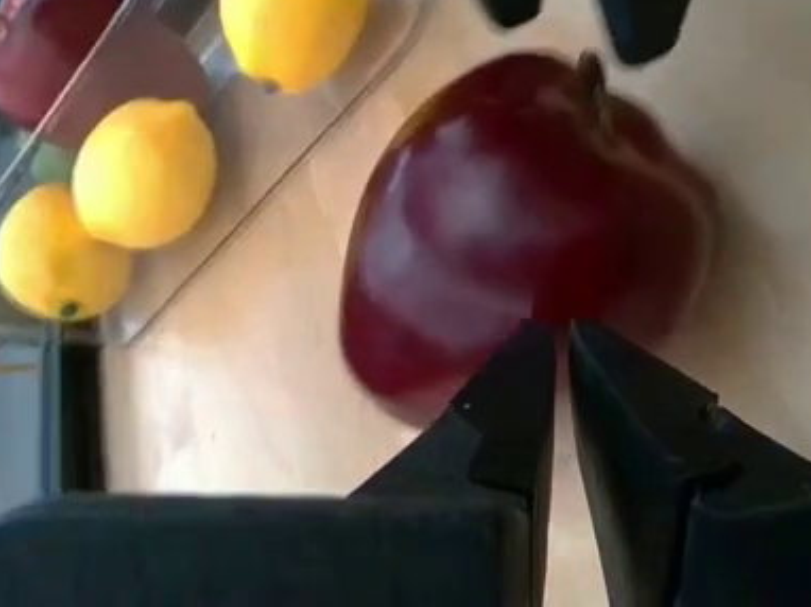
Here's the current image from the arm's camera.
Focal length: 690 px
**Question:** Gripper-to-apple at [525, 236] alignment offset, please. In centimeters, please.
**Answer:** Left 0.7 centimeters and up 1.5 centimeters.

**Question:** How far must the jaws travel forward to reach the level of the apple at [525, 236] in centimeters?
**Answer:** 1.2 centimeters.

